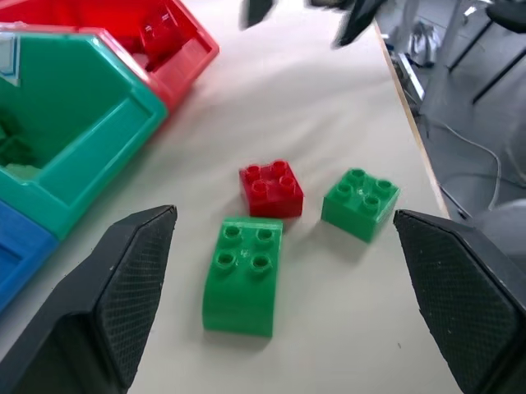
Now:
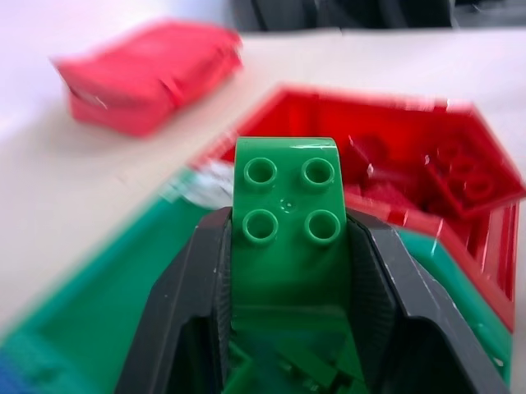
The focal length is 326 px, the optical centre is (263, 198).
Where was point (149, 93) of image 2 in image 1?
out of view
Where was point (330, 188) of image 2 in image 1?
moved
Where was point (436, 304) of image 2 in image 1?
on the gripper
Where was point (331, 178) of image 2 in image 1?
moved
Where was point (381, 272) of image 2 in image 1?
on the gripper
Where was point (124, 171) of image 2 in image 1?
out of view
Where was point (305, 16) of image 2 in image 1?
out of view
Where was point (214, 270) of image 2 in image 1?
on the gripper
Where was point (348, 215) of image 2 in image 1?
on the gripper
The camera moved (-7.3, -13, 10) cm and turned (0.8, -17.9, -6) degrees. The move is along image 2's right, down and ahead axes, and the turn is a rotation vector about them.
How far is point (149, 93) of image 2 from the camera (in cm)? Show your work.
Same point in image 1: out of view, so can't triangulate
Depth ≈ 39.6 cm
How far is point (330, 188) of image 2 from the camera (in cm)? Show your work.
Same point in image 1: it moved, so can't triangulate
Depth ≈ 9.2 cm
